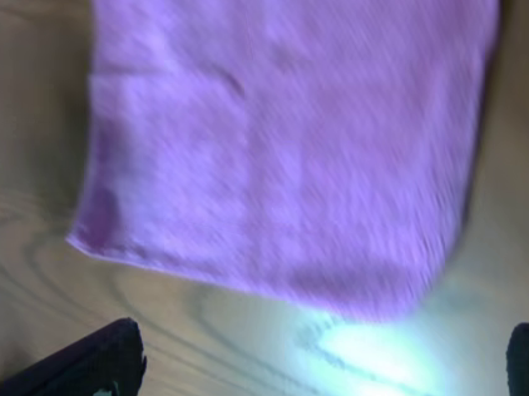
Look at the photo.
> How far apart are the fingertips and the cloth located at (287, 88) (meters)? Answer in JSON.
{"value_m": 0.190}
